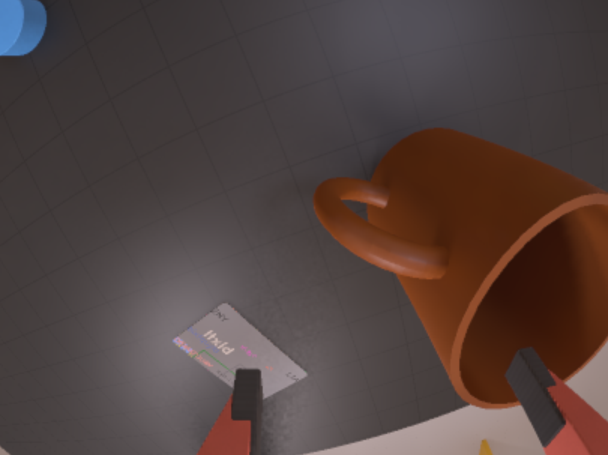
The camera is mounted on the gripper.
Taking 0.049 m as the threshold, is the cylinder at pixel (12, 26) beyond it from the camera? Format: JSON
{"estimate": true}
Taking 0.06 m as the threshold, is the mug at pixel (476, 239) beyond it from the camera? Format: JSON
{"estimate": true}
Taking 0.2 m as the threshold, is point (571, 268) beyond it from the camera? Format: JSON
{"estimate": false}
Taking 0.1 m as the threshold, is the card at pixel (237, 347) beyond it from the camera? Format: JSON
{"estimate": true}
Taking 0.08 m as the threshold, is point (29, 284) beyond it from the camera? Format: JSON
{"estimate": true}
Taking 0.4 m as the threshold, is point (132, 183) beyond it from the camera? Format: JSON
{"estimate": false}
